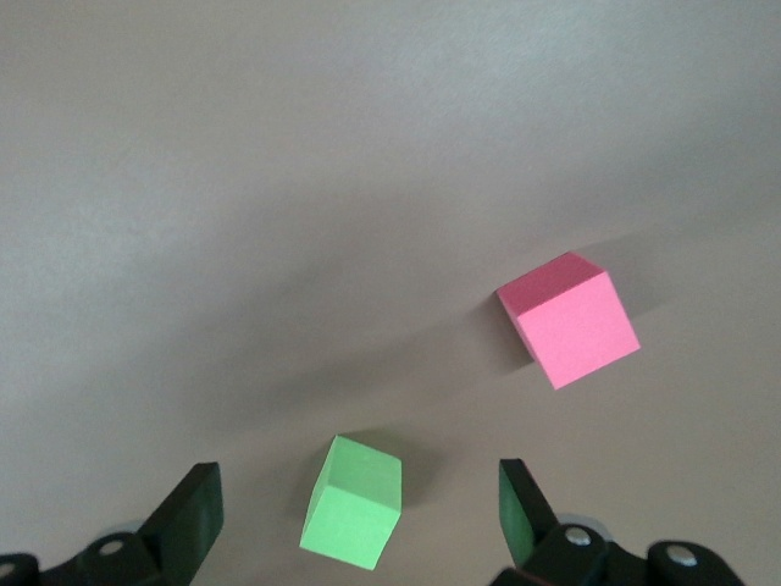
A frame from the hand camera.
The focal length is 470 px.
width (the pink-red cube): 0.06 m.
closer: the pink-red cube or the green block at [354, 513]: The pink-red cube.
